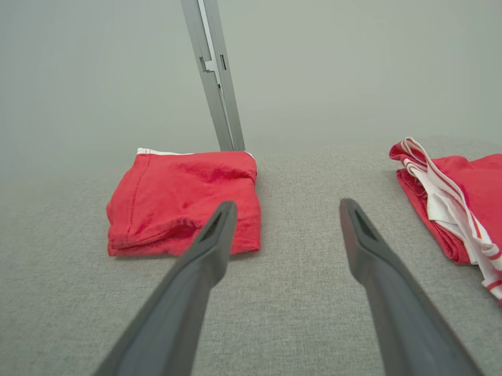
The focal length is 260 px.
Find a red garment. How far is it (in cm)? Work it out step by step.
Location: (175, 186)
Edges: (109, 202), (257, 200)
Apparent size = sqrt((257 - 109)**2 + (202 - 200)**2) = 148 px
Real size ~ 15.4 cm
Depth = focal length * real size / apparent size = 260 * 15.4 / 148 = 27.1 cm
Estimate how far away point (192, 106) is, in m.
0.719
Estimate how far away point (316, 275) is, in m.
0.222
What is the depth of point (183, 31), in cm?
62.1
